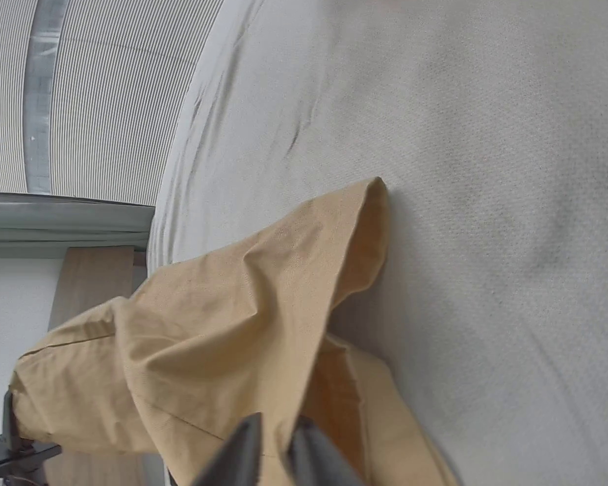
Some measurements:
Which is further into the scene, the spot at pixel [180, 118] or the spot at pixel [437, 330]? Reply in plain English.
It would be the spot at pixel [180, 118].
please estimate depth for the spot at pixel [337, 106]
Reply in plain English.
16.2 cm or so.
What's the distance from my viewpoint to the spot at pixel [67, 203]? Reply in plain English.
The spot at pixel [67, 203] sits about 94.7 cm away.
